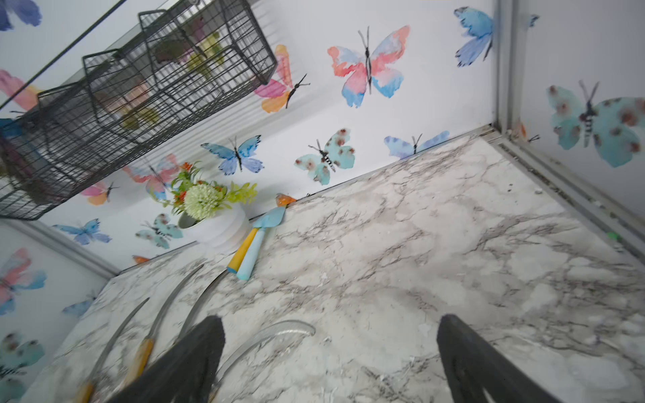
Operator: how far left-right is the white flower pot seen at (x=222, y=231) relative to the hand
I need it in inches.
Robot: 8.6 inches left
Operator: Quick check: fingertips to the white flower pot, along the approach axis, how far? I need it in inches.
Robot: roughly 13.3 inches
